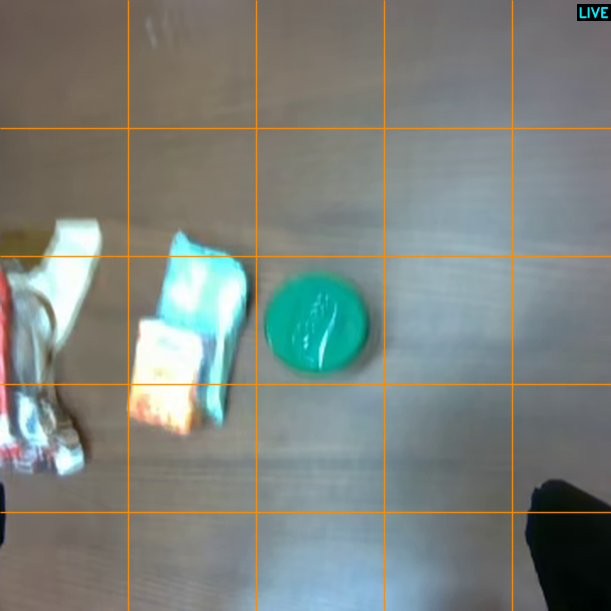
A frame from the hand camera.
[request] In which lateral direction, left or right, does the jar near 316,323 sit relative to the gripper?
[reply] right
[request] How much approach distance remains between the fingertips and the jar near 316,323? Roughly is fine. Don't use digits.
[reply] two hundred thirty millimetres
